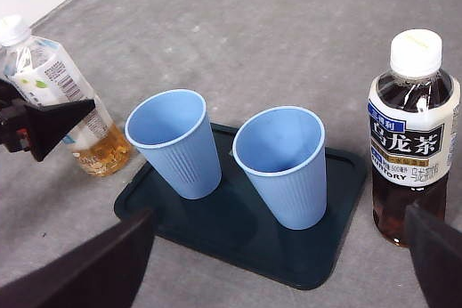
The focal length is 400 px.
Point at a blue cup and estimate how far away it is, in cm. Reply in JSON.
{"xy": [168, 126], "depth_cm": 44.4}
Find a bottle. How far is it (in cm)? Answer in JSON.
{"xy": [413, 101], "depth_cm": 25.9}
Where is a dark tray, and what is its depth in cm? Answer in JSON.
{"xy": [230, 224], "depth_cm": 42.3}
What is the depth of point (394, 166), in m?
0.297
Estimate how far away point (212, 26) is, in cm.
72.0
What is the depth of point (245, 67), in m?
0.619
